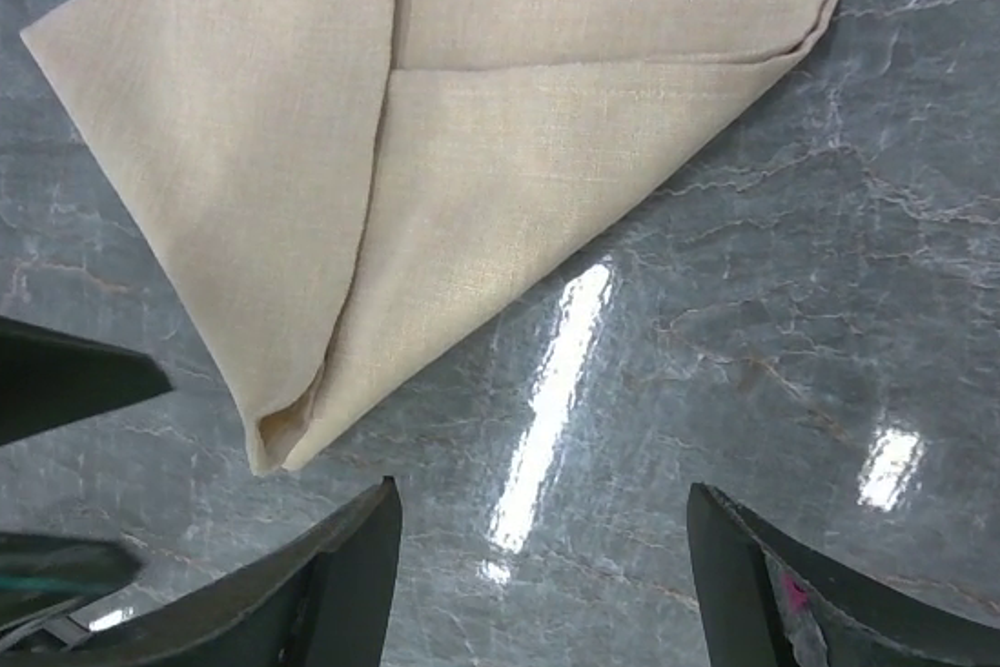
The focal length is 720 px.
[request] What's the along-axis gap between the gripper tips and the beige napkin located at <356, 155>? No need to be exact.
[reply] Roughly 7 inches.
